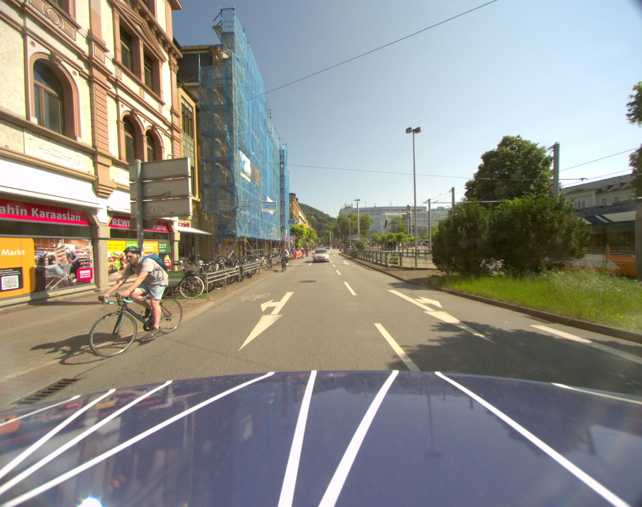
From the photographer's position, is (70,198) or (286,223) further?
(286,223)

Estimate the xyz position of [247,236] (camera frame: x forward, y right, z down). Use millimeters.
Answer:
(20749, -6425, -1499)

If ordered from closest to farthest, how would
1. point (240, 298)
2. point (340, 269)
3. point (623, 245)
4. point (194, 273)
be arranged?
1. point (194, 273)
2. point (240, 298)
3. point (623, 245)
4. point (340, 269)

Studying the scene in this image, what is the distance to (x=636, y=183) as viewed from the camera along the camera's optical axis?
1141 inches

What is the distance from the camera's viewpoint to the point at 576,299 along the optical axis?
5.55 meters

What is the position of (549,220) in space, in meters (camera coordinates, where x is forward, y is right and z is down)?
(8.42, 7.75, -1.13)

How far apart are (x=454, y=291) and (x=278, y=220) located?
96.8 feet

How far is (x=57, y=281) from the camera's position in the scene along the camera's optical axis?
7525 millimetres

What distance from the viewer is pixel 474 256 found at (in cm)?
906

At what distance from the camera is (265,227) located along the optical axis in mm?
26709

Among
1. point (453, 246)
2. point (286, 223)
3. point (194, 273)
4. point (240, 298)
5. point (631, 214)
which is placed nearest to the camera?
point (194, 273)

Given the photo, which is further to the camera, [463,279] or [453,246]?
[453,246]

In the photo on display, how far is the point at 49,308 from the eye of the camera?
7.03 m

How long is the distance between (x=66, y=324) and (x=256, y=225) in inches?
718

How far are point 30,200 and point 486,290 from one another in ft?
43.7

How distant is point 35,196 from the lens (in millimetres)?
6765

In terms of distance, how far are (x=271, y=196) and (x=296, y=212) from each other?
154 ft

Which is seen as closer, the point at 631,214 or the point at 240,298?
the point at 240,298

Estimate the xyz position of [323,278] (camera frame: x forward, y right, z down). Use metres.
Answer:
(12.88, 0.12, 1.30)

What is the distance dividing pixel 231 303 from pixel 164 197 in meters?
3.82

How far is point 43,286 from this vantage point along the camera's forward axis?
282 inches

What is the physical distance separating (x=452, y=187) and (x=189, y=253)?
36.6m

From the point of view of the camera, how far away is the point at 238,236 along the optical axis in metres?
18.4
